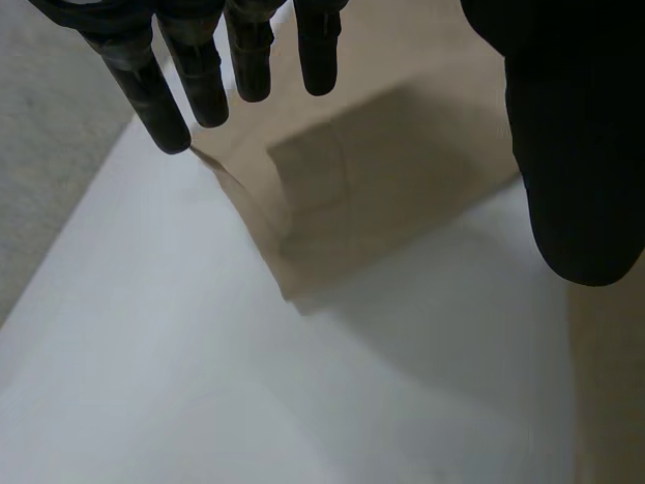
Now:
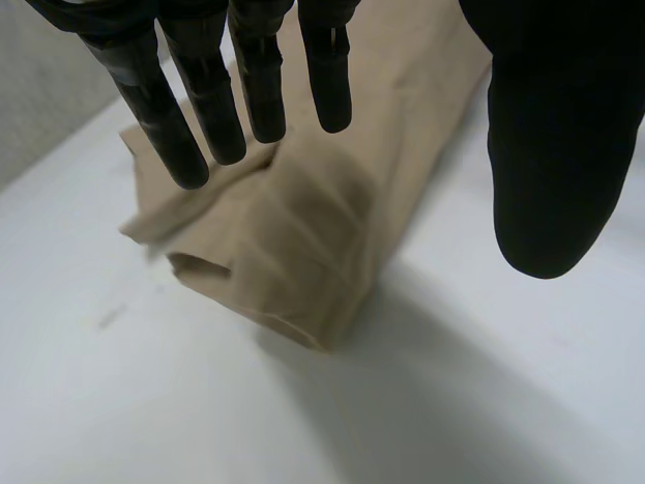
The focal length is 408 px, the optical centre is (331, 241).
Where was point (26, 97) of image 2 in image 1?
[21, 143]
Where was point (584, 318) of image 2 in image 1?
out of view
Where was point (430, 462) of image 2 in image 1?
out of view
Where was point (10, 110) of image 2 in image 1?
[7, 166]
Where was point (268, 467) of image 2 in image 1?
out of view
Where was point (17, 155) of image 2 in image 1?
[36, 224]
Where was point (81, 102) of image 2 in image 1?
[92, 127]
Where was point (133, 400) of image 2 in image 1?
out of view
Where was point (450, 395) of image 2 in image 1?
out of view
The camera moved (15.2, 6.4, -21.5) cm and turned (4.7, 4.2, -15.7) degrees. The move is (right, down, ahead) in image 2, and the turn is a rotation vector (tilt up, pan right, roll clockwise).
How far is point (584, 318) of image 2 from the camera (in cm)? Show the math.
In image 1: out of view, so can't triangulate
Depth by eye ≈ 19.5 cm
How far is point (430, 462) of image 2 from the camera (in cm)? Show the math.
In image 1: out of view, so can't triangulate
Depth by eye ≈ 18.0 cm
